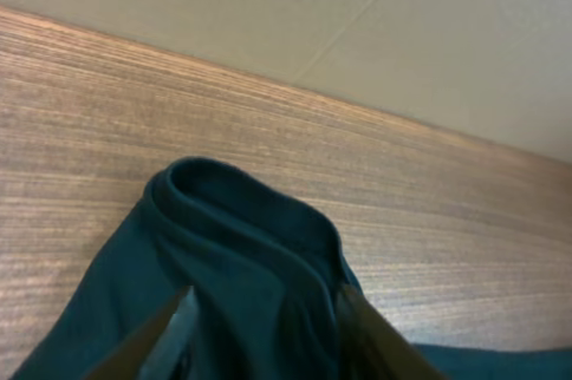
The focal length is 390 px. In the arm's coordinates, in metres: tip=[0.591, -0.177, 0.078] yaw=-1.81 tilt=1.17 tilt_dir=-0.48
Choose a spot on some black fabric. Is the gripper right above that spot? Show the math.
Black fabric: at (215, 234)
Spot straight below the gripper: (164, 361)
Gap right in the image ≈ 0.014 m
Gap up in the image ≈ 0.059 m
Image right, in the arm's axes = (cos(yaw), sin(yaw)) = (cos(-1.81), sin(-1.81)) = (-0.237, -0.972)
Image up, in the arm's axes = (-sin(yaw), cos(yaw)) = (0.972, -0.237)
Move = gap right × image right + gap up × image up = 0.014 × (-0.237, -0.972) + 0.059 × (0.972, -0.237) = (0.054, -0.028) m
Goal = tip + move = (0.591, -0.177) + (0.054, -0.028) = (0.645, -0.205) m
Distance to move = √(0.054² + (-0.028)²) = 0.061 m
Lined up (within 0.02 m)? 0.061 ≥ 0.02, so no
